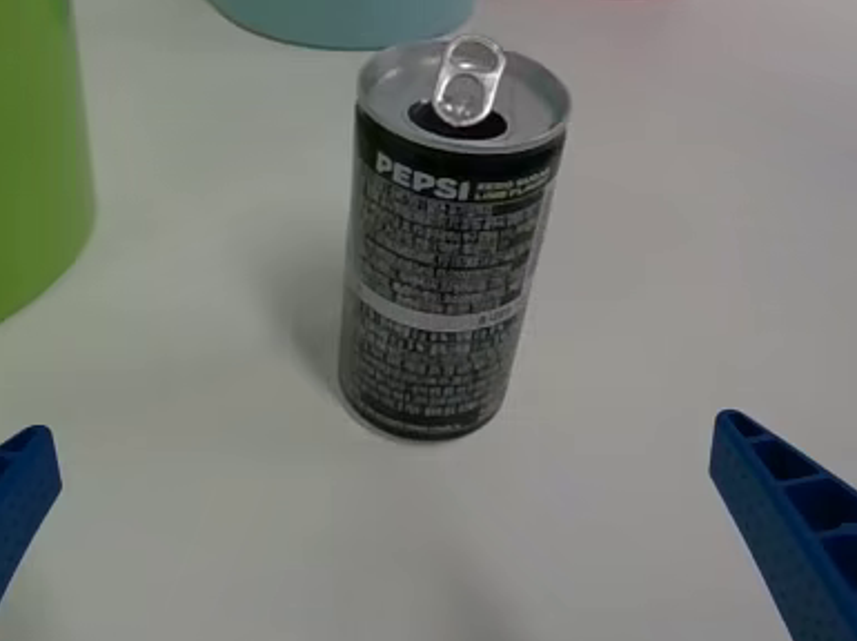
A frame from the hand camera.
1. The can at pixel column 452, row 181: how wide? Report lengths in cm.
roughly 4.9 cm
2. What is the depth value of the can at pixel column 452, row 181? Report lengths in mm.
roughly 198 mm
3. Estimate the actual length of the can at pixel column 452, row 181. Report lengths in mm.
roughly 112 mm
